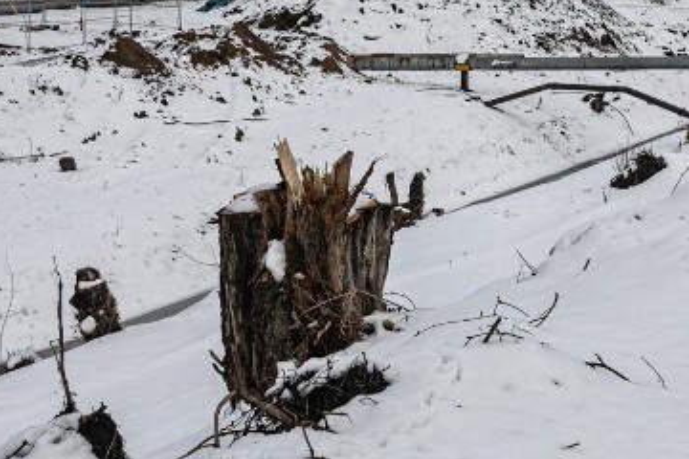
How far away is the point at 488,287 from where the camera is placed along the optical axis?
9144 mm

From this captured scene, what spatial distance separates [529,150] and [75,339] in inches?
481

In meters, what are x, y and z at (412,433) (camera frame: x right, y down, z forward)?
(0.30, 0.87, 4.82)

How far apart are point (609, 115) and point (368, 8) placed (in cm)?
961

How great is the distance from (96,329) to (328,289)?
847 cm

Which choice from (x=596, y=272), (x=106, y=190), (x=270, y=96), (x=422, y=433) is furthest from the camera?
(x=270, y=96)

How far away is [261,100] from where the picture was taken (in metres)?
24.9

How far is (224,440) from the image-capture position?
5536mm

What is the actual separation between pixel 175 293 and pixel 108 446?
11.4 m

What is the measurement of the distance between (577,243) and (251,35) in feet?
66.8

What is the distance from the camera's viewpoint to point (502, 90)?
26.9 m

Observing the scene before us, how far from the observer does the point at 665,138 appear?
2437 centimetres

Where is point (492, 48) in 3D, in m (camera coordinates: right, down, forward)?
(4.40, -5.38, 32.61)

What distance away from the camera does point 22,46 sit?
2906cm

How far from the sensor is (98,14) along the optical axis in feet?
130

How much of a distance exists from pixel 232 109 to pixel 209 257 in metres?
6.93

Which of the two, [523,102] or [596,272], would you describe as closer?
[596,272]

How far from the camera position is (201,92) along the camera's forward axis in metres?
24.3

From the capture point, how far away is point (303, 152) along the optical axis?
21654mm

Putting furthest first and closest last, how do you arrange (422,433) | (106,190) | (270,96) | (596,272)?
(270,96) → (106,190) → (596,272) → (422,433)

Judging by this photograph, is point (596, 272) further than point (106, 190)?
No

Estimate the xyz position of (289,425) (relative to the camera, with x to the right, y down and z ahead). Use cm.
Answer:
(-23, 85, 496)

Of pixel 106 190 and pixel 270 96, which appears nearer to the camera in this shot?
pixel 106 190
